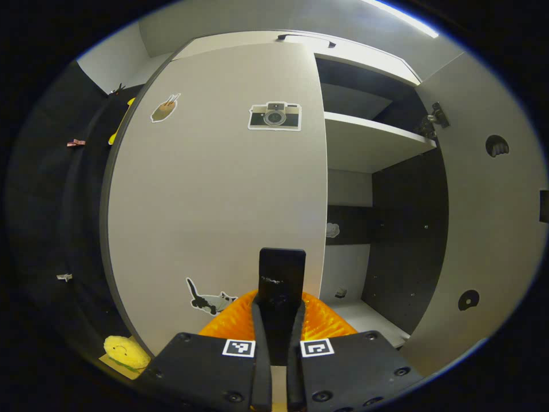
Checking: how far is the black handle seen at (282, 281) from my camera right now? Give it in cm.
About 10.8 centimetres from the camera.
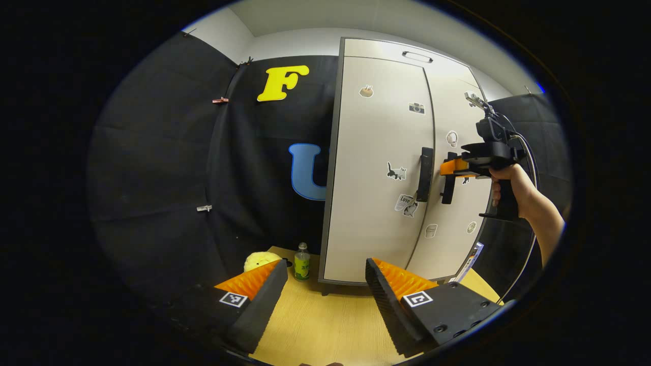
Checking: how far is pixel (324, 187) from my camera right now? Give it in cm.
About 76.5 centimetres from the camera.
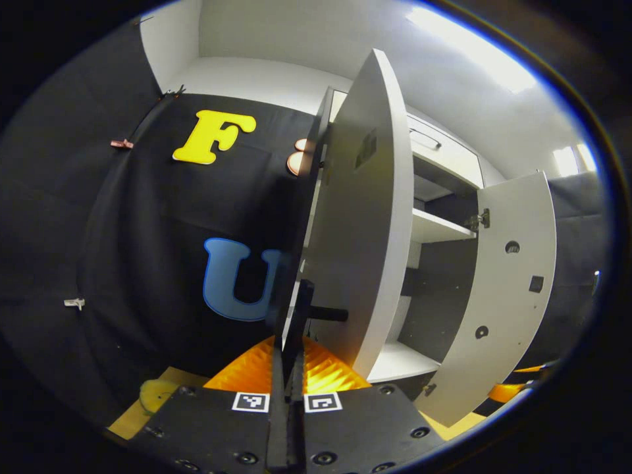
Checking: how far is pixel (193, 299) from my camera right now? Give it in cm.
About 56.3 centimetres from the camera.
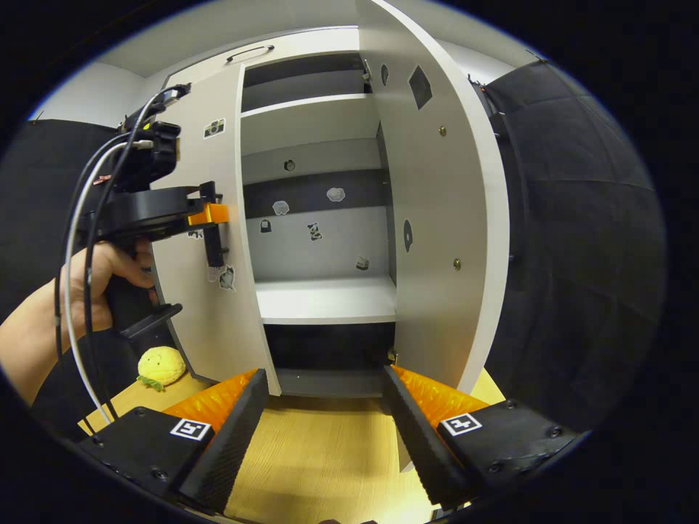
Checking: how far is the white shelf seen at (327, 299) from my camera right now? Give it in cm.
About 46.2 centimetres from the camera.
